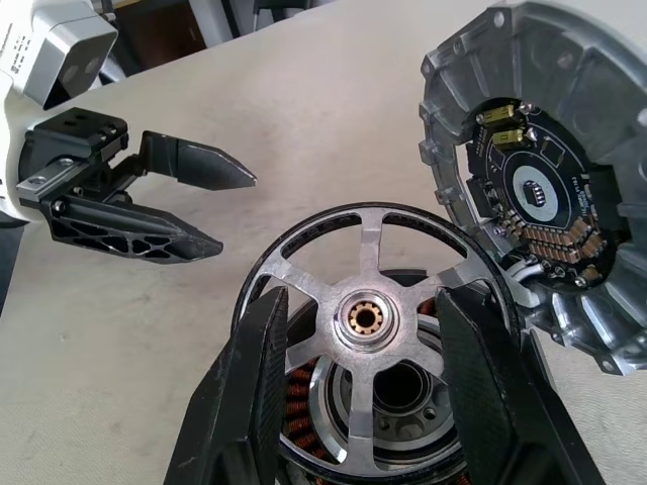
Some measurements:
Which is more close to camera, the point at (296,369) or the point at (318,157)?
point at (296,369)

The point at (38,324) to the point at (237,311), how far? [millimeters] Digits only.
179

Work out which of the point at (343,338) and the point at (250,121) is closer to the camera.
point at (343,338)

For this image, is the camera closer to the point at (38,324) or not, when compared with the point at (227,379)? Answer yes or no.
no

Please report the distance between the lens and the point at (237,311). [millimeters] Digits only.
99

